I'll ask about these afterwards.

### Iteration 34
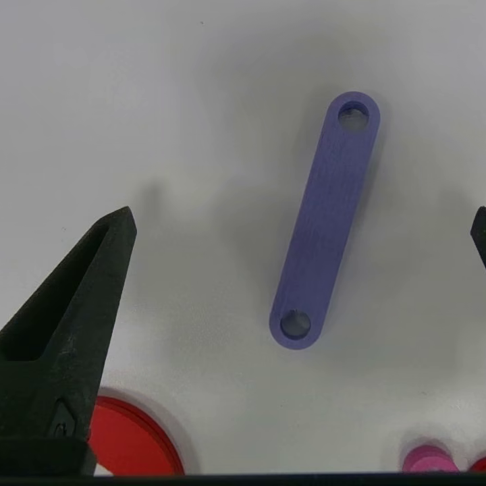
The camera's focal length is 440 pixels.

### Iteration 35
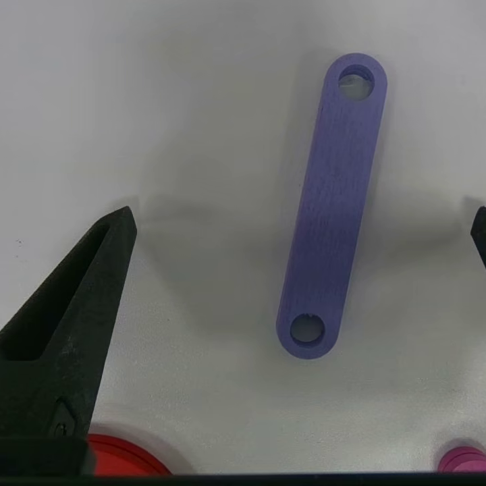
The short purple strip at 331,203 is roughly two centimetres across.
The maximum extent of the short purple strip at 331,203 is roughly nine centimetres.
